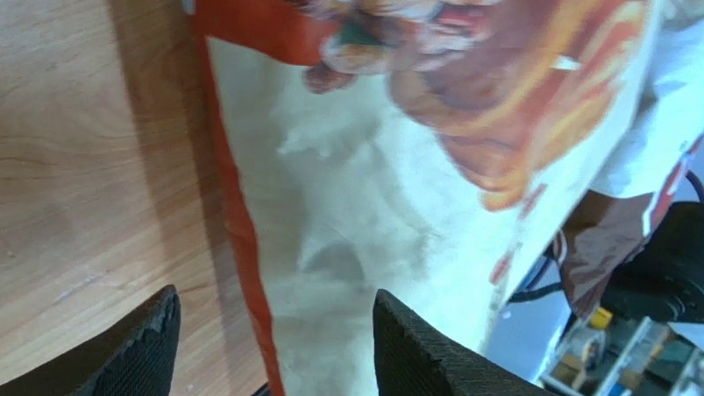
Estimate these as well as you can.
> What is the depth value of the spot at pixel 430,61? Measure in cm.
12.8
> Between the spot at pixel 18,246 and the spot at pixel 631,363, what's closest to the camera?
spot at pixel 18,246
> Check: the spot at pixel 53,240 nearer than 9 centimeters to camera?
no
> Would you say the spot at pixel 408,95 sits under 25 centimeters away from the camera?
yes
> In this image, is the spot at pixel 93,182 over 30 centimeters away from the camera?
no
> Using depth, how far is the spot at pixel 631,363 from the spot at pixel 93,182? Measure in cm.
304.6
